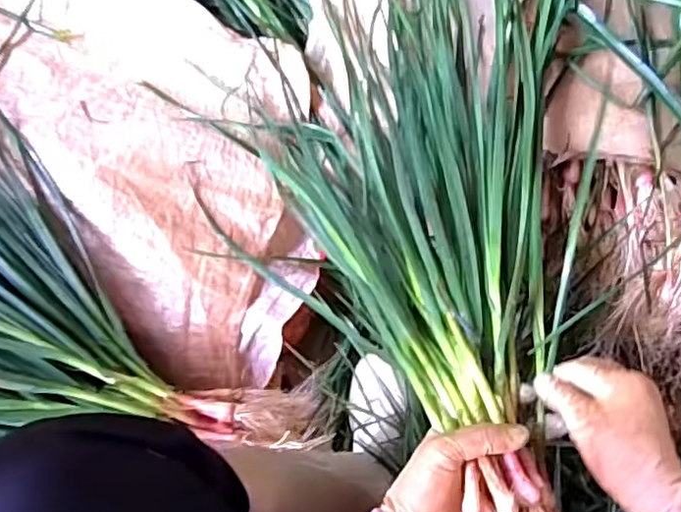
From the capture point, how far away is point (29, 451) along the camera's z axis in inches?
13.61

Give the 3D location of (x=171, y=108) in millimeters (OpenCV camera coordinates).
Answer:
(-176, -155, 768)

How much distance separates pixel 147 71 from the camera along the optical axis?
0.796 metres

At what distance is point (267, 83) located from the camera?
0.760 metres

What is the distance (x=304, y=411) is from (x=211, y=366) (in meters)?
0.114

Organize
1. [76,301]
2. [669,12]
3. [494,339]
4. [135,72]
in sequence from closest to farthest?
[494,339], [669,12], [76,301], [135,72]

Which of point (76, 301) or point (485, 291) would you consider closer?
point (485, 291)

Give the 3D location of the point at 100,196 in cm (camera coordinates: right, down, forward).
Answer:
(-24.0, -5.5, 72.6)

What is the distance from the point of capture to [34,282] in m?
0.688

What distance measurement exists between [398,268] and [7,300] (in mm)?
397

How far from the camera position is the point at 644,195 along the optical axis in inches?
20.58

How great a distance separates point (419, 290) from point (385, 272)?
45 millimetres

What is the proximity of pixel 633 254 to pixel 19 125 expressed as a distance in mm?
648

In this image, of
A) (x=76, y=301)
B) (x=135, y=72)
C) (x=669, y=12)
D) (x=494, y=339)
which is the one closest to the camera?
(x=494, y=339)

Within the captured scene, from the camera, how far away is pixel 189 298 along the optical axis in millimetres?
711

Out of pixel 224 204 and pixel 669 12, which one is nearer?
pixel 669 12

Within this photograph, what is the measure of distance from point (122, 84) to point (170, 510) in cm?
55.6

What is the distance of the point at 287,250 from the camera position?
739mm

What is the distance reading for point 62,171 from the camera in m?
0.739

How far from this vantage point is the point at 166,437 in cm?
40.5

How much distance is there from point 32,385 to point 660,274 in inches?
22.75

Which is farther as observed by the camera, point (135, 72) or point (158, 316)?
point (135, 72)

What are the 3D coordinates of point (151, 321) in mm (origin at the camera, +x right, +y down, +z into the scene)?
(-196, 78, 722)
